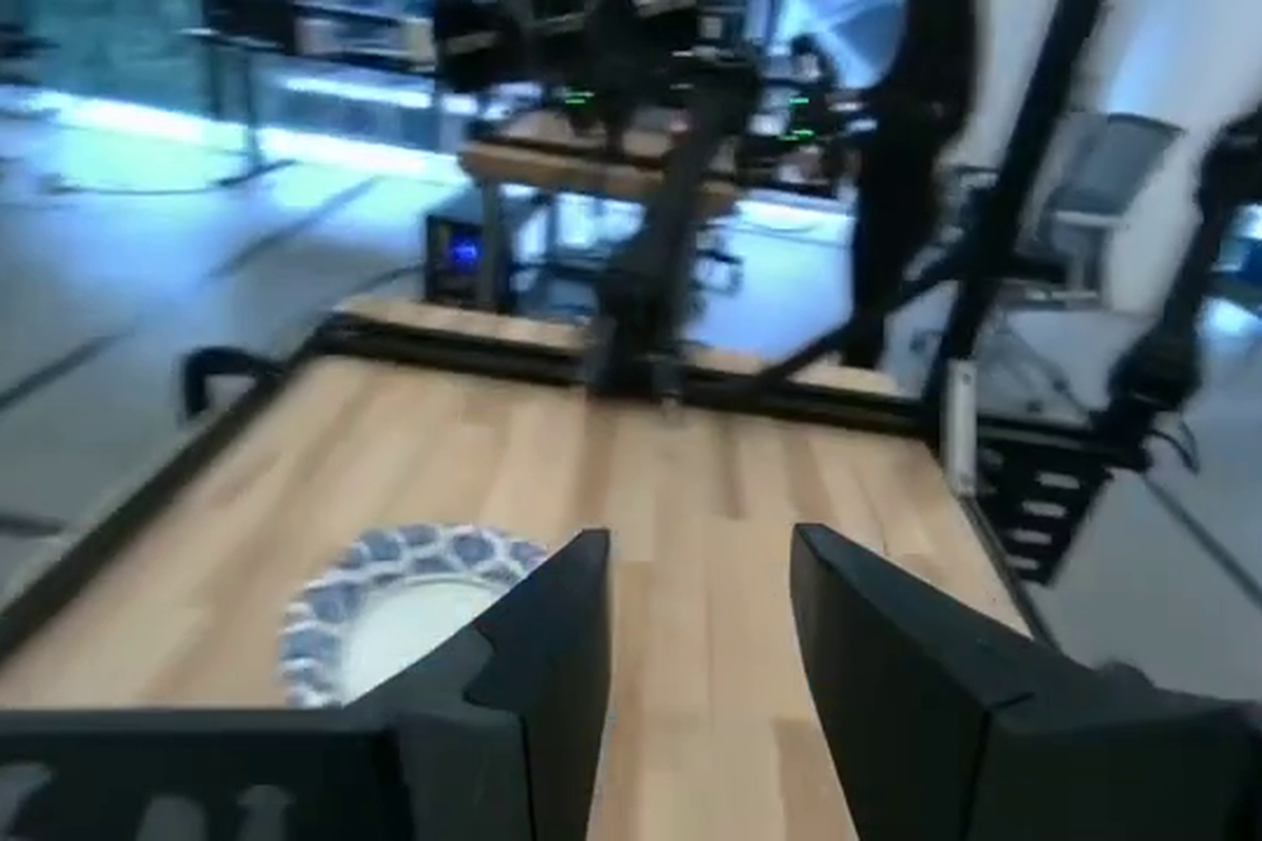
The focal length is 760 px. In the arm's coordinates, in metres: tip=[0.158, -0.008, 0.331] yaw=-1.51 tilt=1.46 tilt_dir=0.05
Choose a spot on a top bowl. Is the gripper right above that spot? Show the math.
Top bowl: pixel (400, 613)
Spot straight below the gripper: below the picture
Offset right in the picture ≈ -0.126 m
Offset up in the picture ≈ 0.298 m
Picture right, in the arm's axes = (cos(yaw), sin(yaw)) = (cos(-1.51), sin(-1.51)) = (0.061, -0.998)
Picture up, in the arm's axes = (-sin(yaw), cos(yaw)) = (0.998, 0.061)
Move = offset right × picture right + offset up × picture up = -0.126 × (0.061, -0.998) + 0.298 × (0.998, 0.061) = (0.290, 0.144) m
New position = tip + move = (0.158, -0.008) + (0.290, 0.144) = (0.448, 0.136) m
Distance to move = √(0.290² + 0.144²) = 0.324 m
Lined up (within 0.02 m)? 0.324 ≥ 0.02, so no
